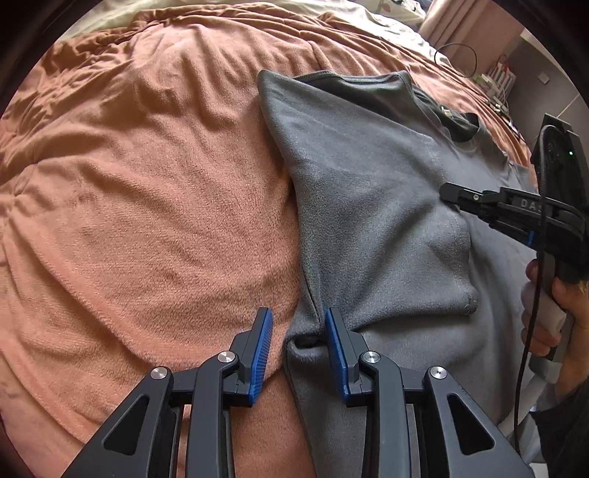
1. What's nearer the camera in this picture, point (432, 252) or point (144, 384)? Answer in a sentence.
From the camera's viewpoint, the closer of point (432, 252) and point (144, 384) is point (144, 384).
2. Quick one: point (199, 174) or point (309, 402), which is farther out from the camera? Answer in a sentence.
Measured from the camera, the farther of point (309, 402) and point (199, 174) is point (199, 174).
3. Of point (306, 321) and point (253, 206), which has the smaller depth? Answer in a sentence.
The nearer to the camera, of point (306, 321) and point (253, 206), is point (306, 321).
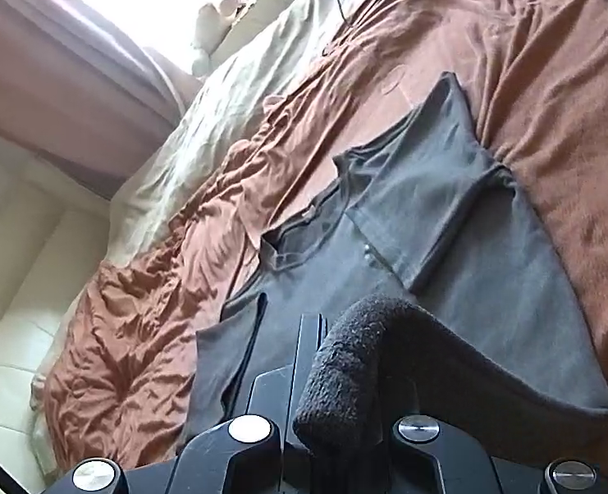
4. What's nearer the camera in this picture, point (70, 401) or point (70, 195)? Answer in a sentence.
From the camera's viewpoint, the closer of point (70, 401) and point (70, 195) is point (70, 401).
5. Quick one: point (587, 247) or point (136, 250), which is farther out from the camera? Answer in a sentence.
Measured from the camera, the farther of point (136, 250) and point (587, 247) is point (136, 250).
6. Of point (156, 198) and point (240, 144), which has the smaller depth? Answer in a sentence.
The nearer to the camera, of point (156, 198) and point (240, 144), is point (240, 144).
